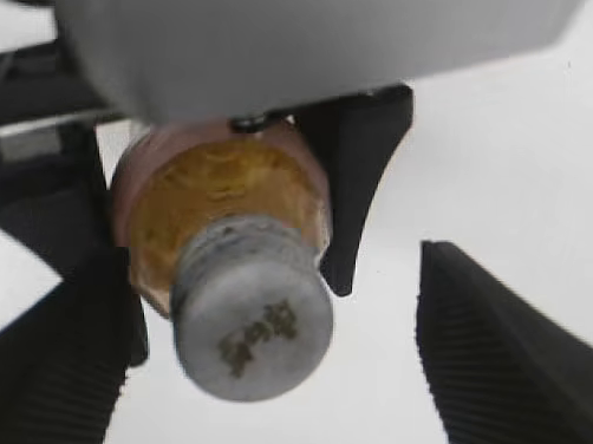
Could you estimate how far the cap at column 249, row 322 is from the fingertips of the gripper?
2 centimetres

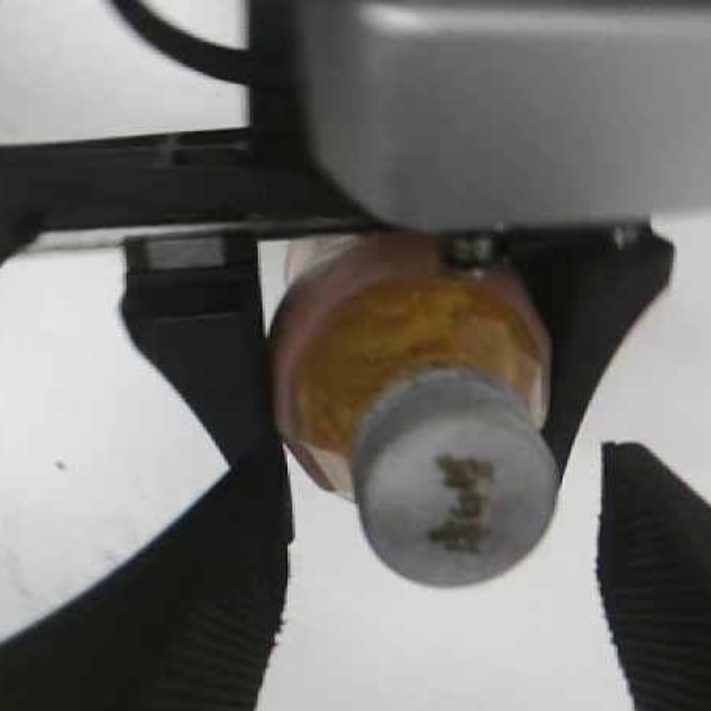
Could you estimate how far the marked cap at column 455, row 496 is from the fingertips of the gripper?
1 centimetre

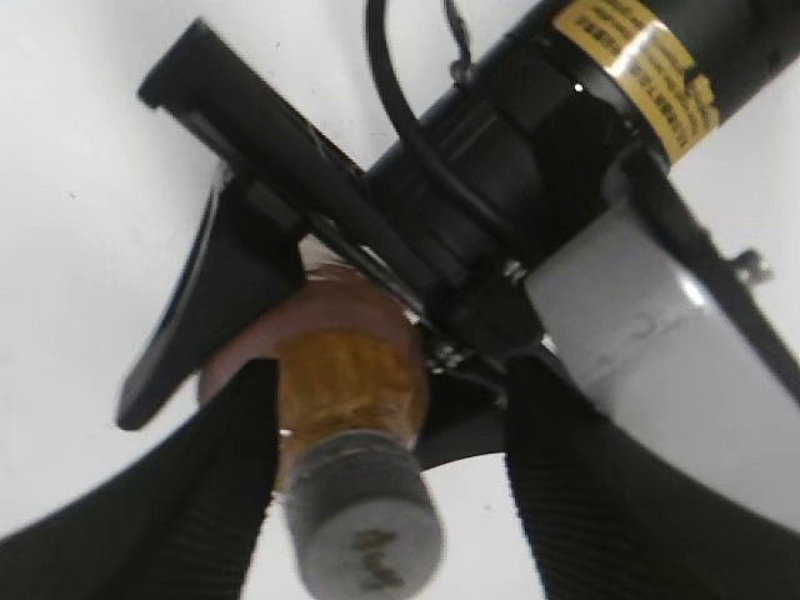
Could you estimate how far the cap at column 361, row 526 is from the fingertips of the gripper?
2 centimetres

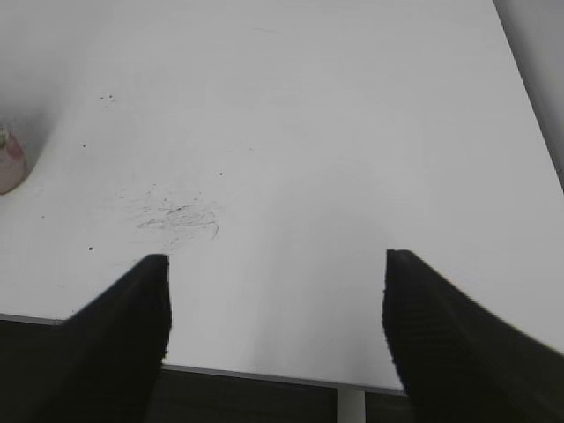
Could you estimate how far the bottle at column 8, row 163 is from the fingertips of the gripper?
38 centimetres

